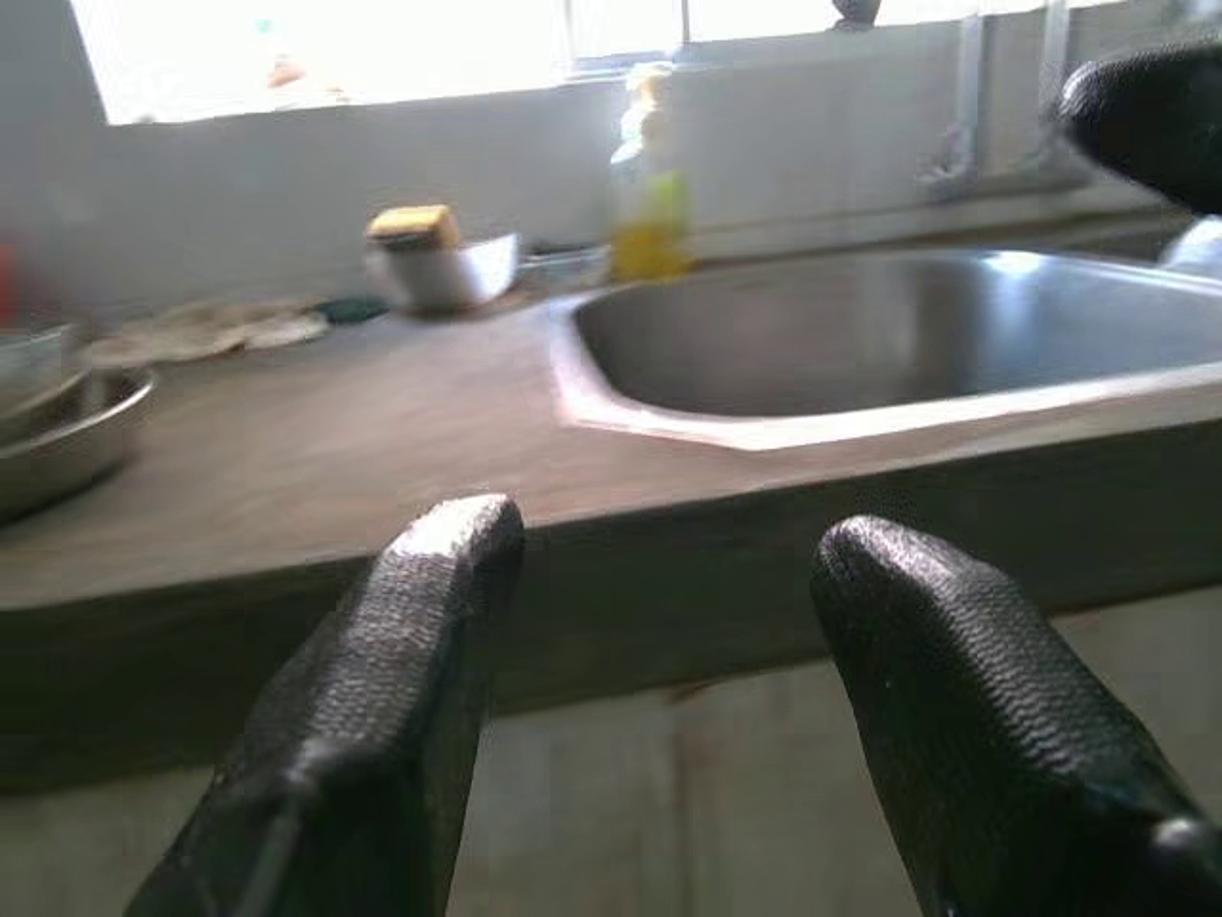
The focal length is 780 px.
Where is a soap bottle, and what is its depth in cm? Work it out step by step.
Location: (646, 176)
Edges: (650, 65), (650, 279)
Size in the image = 279 - 65 = 214 px
Actual size: about 19.1 cm
Distance = focal length * actual size / size in the image = 780 * 19.1 / 214 = 69.6 cm
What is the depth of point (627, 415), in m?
0.376
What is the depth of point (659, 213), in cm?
73.3
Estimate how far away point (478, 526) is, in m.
0.090
